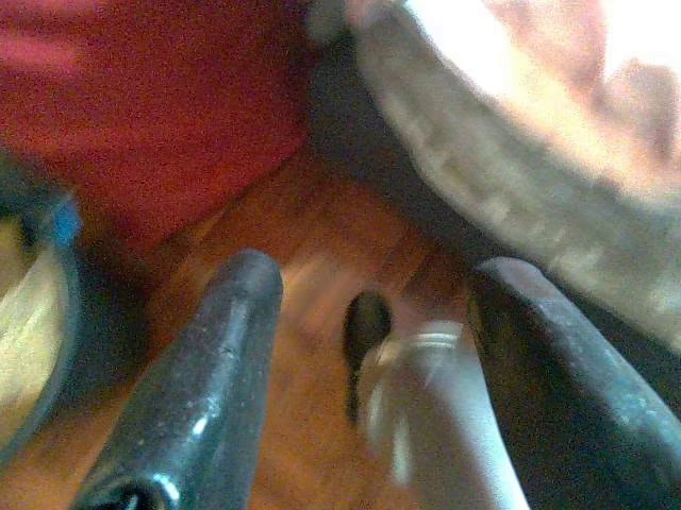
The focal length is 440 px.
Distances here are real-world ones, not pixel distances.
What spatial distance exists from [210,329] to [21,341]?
515 millimetres

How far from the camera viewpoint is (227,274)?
0.086 meters

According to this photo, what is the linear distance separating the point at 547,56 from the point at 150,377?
319 mm

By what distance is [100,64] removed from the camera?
0.364 meters

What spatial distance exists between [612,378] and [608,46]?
29.8cm

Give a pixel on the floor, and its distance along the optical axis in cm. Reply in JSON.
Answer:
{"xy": [310, 320], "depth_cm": 65.0}

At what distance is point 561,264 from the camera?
1.600 feet

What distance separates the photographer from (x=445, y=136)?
0.432 meters

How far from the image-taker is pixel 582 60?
0.282 m

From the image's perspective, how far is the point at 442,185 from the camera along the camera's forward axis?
505 mm

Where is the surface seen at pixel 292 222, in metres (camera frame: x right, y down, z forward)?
(-0.073, -0.049, 0.683)

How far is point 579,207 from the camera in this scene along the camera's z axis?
0.399m

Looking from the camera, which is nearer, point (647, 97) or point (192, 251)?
point (647, 97)

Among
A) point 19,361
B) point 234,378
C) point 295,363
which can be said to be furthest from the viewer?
point 295,363

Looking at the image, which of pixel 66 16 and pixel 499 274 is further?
pixel 66 16

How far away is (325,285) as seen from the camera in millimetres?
662

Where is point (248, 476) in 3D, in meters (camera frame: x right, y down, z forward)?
(-0.014, 0.036, 0.068)

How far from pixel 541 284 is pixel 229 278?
6.1 cm
